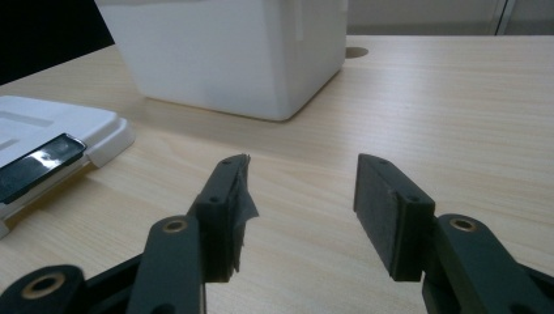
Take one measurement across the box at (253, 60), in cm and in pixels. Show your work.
True size ≈ 25.2 cm
Edge pixels: (124, 60), (344, 60)
Size in the image = 344 − 124 = 220 px
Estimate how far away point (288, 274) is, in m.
0.148
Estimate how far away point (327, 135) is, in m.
0.245
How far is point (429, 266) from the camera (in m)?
0.071
